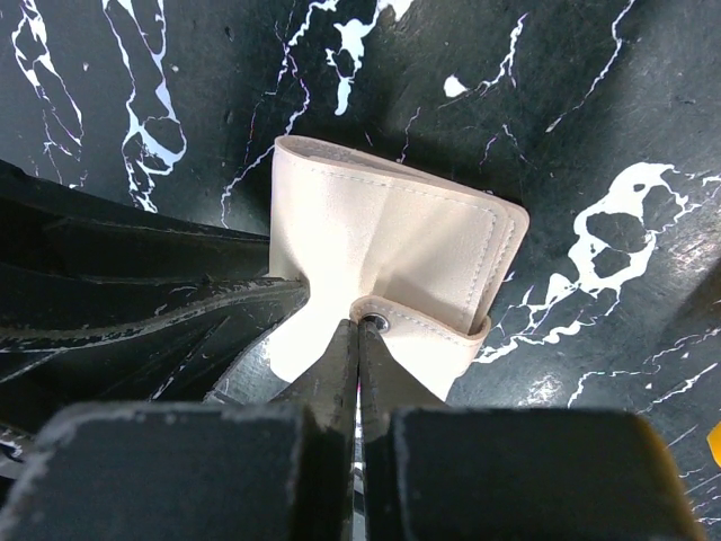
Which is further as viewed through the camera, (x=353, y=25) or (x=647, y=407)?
(x=647, y=407)

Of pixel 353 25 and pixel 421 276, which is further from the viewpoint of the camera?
pixel 421 276

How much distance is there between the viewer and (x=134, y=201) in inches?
7.31

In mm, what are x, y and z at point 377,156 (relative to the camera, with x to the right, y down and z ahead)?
(4, -37, 138)

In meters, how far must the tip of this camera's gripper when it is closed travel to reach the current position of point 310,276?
0.03

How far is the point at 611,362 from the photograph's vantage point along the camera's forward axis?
0.15 m

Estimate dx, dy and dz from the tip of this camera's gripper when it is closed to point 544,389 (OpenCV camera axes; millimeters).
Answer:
(70, 24, 18)

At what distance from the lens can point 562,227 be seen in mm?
131

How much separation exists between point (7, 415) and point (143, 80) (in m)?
0.12

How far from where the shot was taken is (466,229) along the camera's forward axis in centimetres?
12.9

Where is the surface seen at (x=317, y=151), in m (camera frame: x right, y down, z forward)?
(-0.015, -0.038, 0.136)

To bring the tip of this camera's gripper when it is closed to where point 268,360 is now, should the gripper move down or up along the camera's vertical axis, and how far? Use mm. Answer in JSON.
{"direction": "down", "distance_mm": 22}

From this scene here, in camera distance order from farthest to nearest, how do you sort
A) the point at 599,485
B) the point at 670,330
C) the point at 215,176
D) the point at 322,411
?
the point at 215,176
the point at 670,330
the point at 322,411
the point at 599,485

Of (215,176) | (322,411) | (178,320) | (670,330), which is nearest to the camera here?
(322,411)

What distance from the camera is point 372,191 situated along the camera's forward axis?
0.13 meters

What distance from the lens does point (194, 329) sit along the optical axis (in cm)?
12.5

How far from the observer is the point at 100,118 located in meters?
0.17

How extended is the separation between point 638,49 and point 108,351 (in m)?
0.14

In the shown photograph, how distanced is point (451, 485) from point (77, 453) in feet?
0.09

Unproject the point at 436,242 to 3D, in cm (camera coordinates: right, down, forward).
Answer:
(2.2, -1.0, 13.4)

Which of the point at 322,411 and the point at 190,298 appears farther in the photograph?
the point at 190,298

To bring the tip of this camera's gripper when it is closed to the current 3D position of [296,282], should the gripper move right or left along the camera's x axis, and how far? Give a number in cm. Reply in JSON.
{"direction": "left", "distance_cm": 2.2}

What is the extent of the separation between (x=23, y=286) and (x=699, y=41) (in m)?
0.15

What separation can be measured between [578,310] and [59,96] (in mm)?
205

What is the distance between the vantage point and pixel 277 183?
143 millimetres

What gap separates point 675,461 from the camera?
0.17m

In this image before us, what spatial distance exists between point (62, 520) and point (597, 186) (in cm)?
13.2
